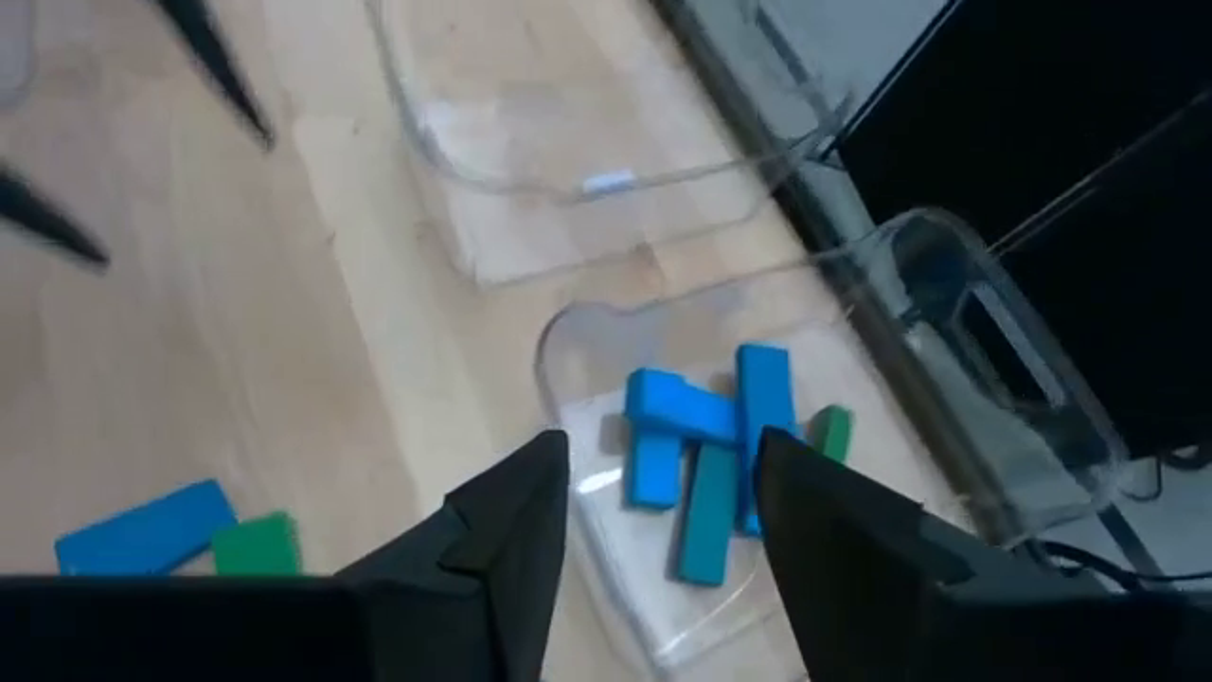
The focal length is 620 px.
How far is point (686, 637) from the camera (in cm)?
31.1
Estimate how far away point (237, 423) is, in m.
0.30
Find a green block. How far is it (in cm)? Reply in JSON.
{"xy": [254, 548], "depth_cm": 26.6}
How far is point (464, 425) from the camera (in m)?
0.33
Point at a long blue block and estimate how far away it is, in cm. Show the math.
Location: (716, 470)
Edge pixels: (700, 581), (721, 447)
Size in the image = √((721 - 700)² + (581 - 447)²) = 136 px
Real size ≈ 7.1 cm
Distance = focal length · real size / size in the image = 620 · 7.1 / 136 = 32.4 cm
